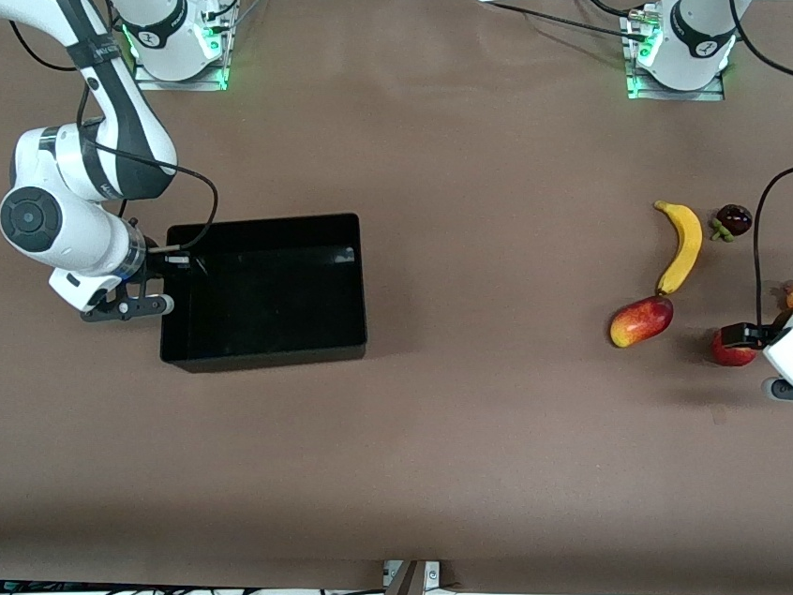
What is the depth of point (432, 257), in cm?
113.9
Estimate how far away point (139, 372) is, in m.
1.068
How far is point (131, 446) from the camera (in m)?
1.027
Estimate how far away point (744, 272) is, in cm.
112.7
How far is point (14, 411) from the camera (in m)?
1.043
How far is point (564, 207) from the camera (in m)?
1.169
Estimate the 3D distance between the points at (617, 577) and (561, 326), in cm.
41.6
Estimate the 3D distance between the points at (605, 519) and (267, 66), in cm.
108.1
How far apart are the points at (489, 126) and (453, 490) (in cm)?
70.6
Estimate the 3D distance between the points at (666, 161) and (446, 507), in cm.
78.2
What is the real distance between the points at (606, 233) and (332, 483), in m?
0.672
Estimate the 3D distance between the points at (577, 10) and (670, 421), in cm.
88.2
